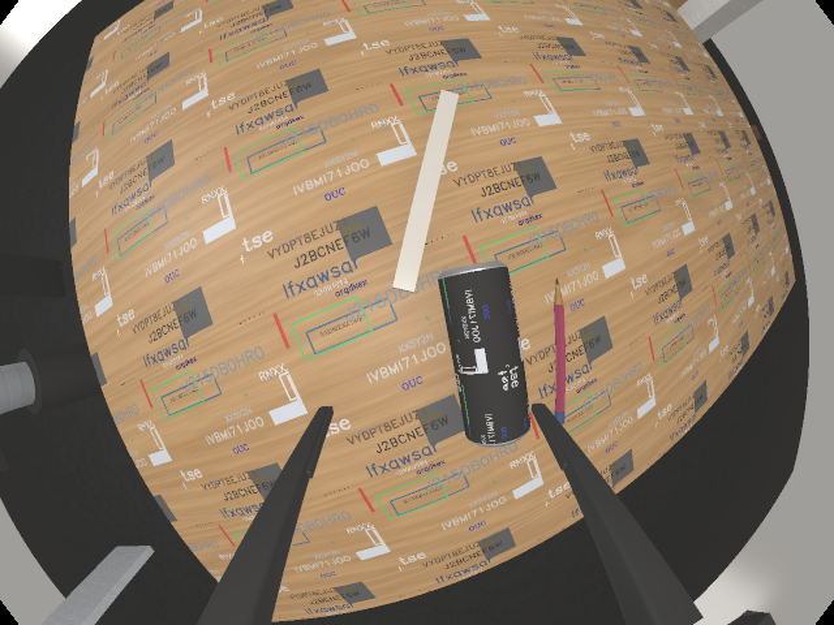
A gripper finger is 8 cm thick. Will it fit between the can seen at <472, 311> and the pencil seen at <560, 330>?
no

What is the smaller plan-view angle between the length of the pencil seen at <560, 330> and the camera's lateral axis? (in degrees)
86

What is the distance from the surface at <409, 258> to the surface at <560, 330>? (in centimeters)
15

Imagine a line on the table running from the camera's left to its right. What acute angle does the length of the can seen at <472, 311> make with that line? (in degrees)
79

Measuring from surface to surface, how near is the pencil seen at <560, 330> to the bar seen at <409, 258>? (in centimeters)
12

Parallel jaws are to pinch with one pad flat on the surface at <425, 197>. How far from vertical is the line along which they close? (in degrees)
0

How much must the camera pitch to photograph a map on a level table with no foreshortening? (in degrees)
7

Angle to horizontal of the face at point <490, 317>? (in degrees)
4

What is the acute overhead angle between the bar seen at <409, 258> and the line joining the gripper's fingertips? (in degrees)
77

